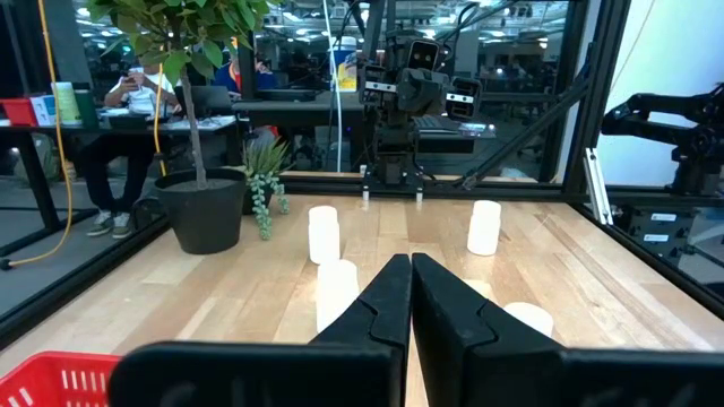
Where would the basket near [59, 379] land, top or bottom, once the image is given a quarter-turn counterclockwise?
Bottom
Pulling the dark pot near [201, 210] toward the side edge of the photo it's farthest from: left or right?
Right
